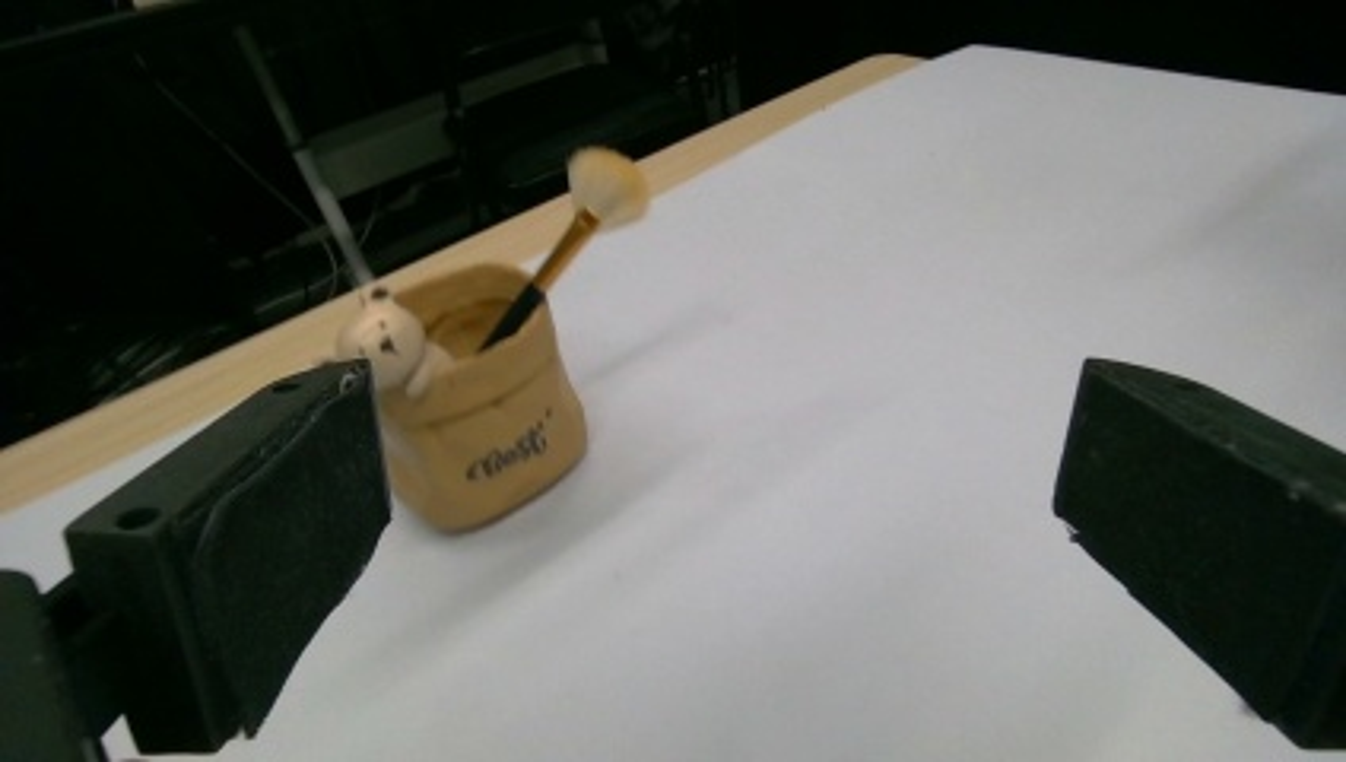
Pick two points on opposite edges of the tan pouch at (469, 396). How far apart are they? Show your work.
Physical size ≈ 9.6 cm
Edge pixels: (432, 283), (507, 509)
Size in pixels = √((507 − 432)² + (509 − 283)²) = 238 px
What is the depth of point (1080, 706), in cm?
19.7
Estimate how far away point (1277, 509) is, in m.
0.063
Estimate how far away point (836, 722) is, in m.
0.203
